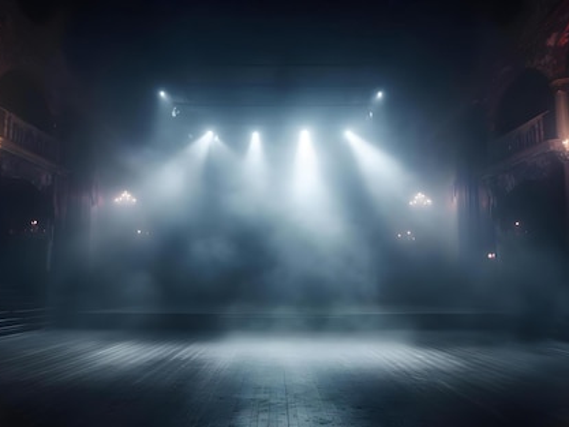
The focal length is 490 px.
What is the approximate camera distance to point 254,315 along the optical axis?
438 inches

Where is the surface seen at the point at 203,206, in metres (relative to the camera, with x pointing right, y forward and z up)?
(-3.15, 19.02, 0.27)

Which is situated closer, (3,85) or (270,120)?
(3,85)

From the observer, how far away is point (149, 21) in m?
11.2

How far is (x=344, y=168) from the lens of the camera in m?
19.5

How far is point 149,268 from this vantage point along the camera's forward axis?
18.0 meters

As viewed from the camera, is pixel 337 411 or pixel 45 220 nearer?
pixel 337 411

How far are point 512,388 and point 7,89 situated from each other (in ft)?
46.6

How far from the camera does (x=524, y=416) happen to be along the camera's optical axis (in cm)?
395

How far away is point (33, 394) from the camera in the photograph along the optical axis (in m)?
4.51

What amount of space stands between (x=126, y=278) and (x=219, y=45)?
29.7 feet

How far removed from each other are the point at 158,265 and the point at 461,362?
44.2 ft

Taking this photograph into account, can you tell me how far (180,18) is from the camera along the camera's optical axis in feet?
36.5

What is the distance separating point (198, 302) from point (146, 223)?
3855 millimetres

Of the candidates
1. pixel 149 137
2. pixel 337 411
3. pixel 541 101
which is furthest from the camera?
pixel 149 137

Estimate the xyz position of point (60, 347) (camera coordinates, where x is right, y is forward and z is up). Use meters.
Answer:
(-3.61, 7.80, -2.16)

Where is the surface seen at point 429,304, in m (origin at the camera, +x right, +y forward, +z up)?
(4.31, 14.63, -2.73)

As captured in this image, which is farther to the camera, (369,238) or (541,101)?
(369,238)

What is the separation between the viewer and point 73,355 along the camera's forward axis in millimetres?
6968

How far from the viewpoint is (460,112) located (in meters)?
14.9

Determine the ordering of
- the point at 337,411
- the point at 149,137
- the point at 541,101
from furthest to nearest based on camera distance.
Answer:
the point at 149,137, the point at 541,101, the point at 337,411

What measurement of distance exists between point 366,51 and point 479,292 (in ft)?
24.7

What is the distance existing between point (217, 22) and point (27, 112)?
691cm
